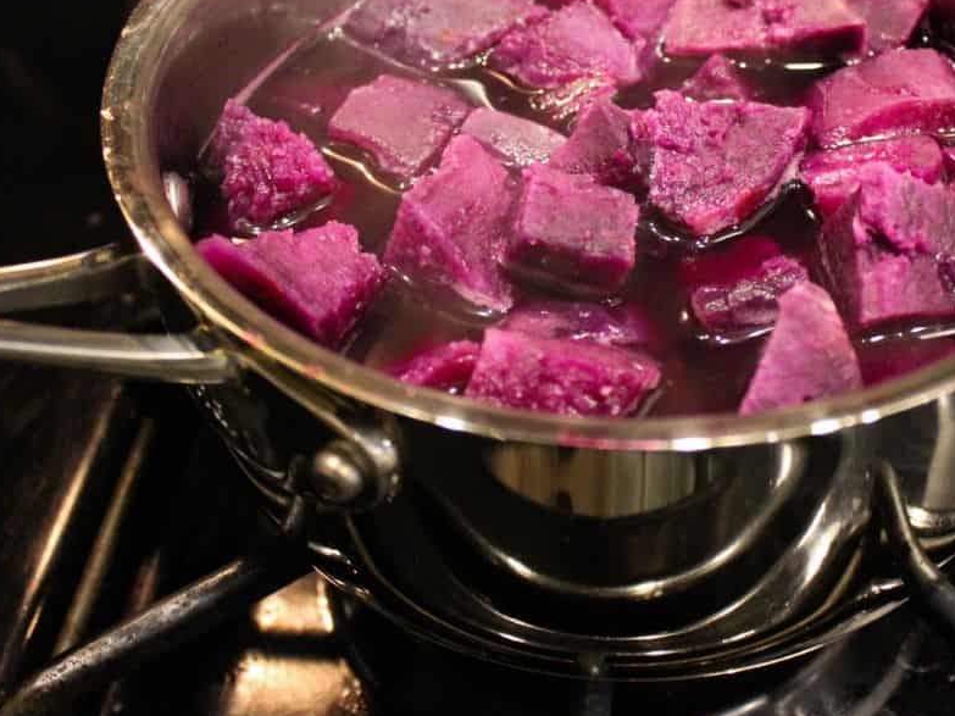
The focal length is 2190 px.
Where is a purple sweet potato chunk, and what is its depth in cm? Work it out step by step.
Location: (756, 6)
Edge pixels: (672, 6), (865, 21)
Size in pixels = √((865 - 672)² + (21 - 6)²) = 194 px
True size ≈ 4.2 cm
Distance = focal length · true size / size in pixels = 2190 · 4.2 / 194 = 47.4 cm
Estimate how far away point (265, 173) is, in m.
0.444
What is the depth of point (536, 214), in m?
0.424
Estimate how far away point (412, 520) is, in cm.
37.0
